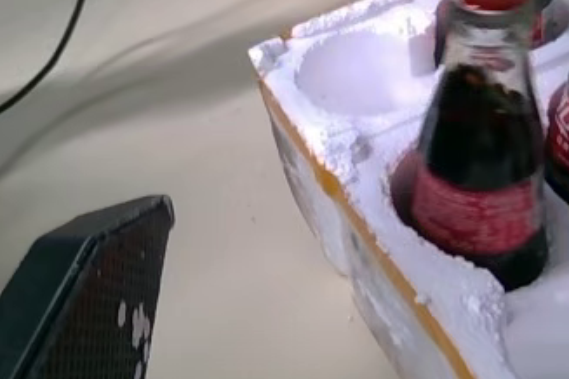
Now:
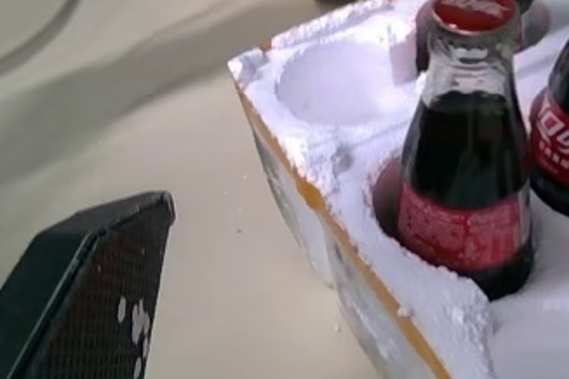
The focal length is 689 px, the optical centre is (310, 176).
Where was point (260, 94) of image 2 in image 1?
[280, 83]
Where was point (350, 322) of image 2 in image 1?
[363, 311]
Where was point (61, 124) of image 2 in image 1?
[78, 108]
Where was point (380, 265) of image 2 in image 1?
[397, 253]
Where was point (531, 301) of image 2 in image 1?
[546, 293]
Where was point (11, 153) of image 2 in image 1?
[28, 136]
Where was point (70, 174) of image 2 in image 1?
[87, 158]
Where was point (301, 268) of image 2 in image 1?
[315, 257]
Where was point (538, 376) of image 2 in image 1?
[551, 367]
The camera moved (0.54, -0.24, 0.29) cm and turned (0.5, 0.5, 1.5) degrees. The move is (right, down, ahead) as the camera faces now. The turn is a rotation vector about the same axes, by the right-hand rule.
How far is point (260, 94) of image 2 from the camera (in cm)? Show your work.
In image 1: (280, 83)
Lens distortion: small
Without the rotation = (280, 83) rotated by (-0.5, -0.5, -1.5) degrees = (272, 90)
Disparity in x = 272 - 260 = 12 px
Pixels from centre = 272 - 310 = -38 px
Depth = (focal length × move right - pixels from centre × move ahead) / disparity = (689 × 0.54 - (-38) × 0.29) / 12 = (372.06 - (-11.02)) / 12 = 383.08 / 12 = 31.9 cm
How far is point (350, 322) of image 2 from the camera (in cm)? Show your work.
In image 1: (363, 311)
Lens distortion: small
Without the rotation = (363, 311) rotated by (-0.5, -0.5, -1.5) degrees = (361, 316)
Disparity in x = 361 - 350 = 11 px
Pixels from centre = 361 - 310 = 51 px
Depth = (focal length × move right - pixels from centre × move ahead) / disparity = (689 × 0.54 - 51 × 0.29) / 11 = (372.06 - 14.79) / 11 = 357.27 / 11 = 32.5 cm
